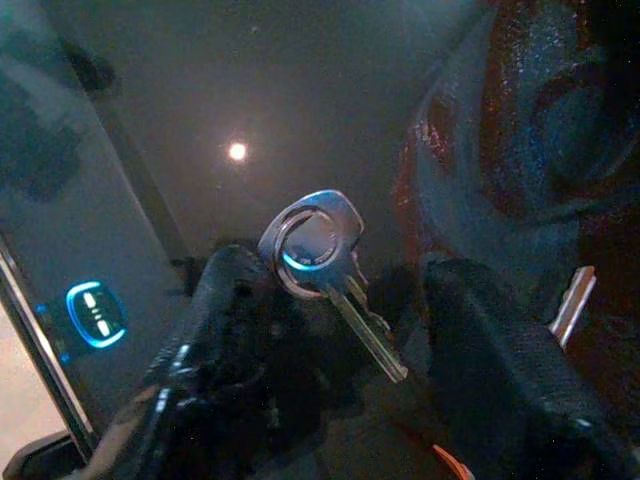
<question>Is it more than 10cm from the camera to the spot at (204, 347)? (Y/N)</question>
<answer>N</answer>
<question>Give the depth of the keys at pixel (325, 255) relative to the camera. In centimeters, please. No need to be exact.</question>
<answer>roughly 11cm</answer>
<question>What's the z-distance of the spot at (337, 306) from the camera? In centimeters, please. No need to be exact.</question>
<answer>roughly 11cm</answer>
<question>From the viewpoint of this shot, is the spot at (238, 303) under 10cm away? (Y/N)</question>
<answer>Y</answer>
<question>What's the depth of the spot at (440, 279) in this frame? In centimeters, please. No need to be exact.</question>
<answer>roughly 9cm</answer>
